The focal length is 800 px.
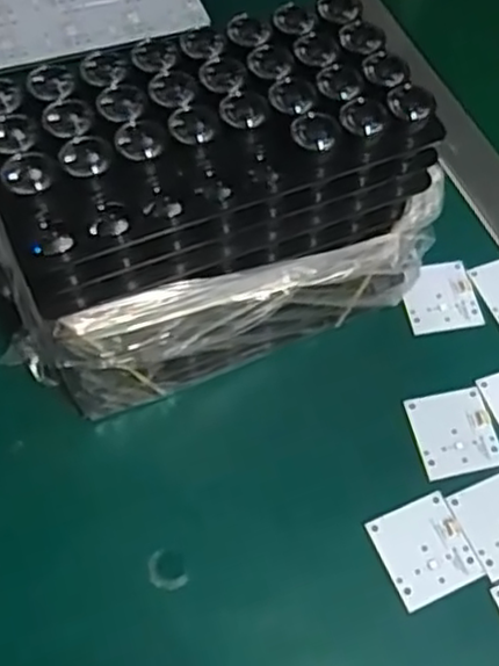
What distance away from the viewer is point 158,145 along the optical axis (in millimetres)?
338

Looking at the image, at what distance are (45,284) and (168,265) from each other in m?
0.054

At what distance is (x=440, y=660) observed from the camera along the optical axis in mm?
367

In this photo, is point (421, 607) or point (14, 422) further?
point (14, 422)

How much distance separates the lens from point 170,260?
35.1 cm

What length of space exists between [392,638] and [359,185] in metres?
0.213

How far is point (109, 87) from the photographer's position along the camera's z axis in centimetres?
35.3

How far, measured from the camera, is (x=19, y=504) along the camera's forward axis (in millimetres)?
409

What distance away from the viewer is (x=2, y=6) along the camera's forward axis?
1.868 ft

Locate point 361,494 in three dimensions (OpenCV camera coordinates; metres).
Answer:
(0.059, 0.084, 0.413)

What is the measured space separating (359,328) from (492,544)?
0.469 ft

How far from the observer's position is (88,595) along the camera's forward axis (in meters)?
0.384

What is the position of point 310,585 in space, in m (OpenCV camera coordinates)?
(0.031, 0.123, 0.390)

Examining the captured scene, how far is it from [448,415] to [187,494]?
0.147 meters

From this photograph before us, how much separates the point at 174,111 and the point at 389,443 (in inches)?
8.11

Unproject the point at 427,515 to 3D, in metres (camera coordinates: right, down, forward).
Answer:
(0.092, 0.094, 0.403)

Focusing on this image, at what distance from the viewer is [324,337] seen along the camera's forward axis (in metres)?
0.465

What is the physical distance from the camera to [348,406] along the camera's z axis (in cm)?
44.2

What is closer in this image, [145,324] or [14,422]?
[145,324]
